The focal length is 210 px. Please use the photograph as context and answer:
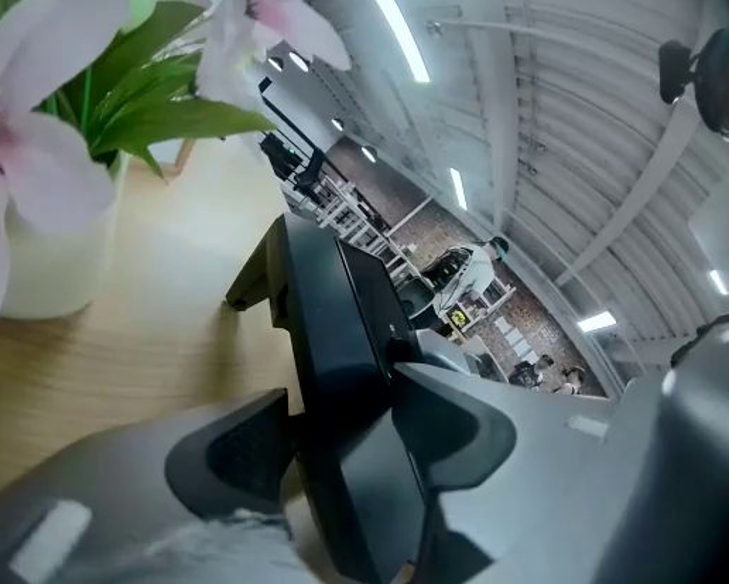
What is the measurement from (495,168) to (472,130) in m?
0.794

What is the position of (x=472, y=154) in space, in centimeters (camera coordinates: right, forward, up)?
(201.5, 320.8, 237.8)

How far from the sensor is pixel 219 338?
0.478 ft

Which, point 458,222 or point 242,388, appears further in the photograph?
point 458,222

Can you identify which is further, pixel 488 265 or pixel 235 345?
pixel 488 265

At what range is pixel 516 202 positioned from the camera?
324.5cm

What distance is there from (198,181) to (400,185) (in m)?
5.827

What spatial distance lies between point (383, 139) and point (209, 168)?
19.839ft

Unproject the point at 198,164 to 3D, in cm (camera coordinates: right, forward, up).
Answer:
(-26.1, 24.0, 19.8)

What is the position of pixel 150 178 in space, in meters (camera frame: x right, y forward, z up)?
(-0.232, 0.144, 0.118)

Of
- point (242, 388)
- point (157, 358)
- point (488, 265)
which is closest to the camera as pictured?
point (157, 358)

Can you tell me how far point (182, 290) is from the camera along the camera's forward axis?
5.33 inches

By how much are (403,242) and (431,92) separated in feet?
11.138

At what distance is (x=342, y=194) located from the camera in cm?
285.6

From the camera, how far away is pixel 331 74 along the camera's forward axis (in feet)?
11.960

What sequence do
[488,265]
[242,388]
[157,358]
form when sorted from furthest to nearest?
[488,265], [242,388], [157,358]

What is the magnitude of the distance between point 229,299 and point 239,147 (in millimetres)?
537

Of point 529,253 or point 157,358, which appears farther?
point 529,253

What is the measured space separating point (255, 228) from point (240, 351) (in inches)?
8.17

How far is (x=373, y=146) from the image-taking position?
16.355 feet

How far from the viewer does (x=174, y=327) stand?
115 millimetres

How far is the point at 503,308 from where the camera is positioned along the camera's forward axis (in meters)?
4.099

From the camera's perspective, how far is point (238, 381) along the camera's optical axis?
0.140m
